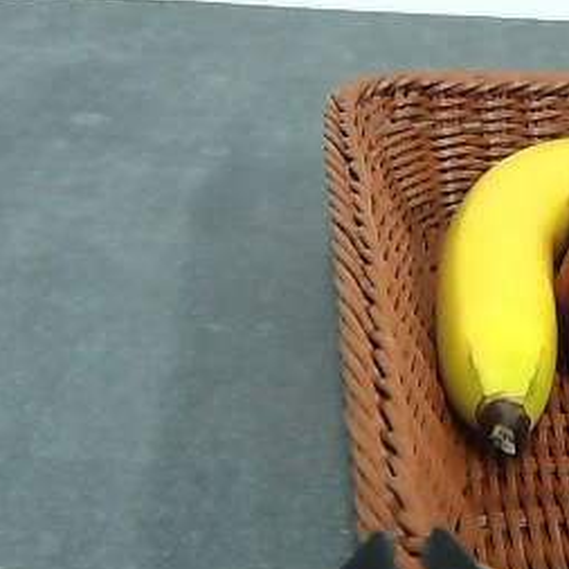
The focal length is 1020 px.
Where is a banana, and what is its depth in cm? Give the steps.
Position in the image: (525, 208)
Opposite edges: (441, 255), (552, 291)
Span in pixels = √((552 − 441)² + (291 − 255)²) = 117 px
True span ≈ 3.7 cm
Depth = focal length × true span ÷ span in pixels = 1020 × 3.7 ÷ 117 = 32.3 cm
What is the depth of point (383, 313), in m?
0.259
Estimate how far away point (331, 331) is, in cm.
36.6
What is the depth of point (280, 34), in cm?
64.7
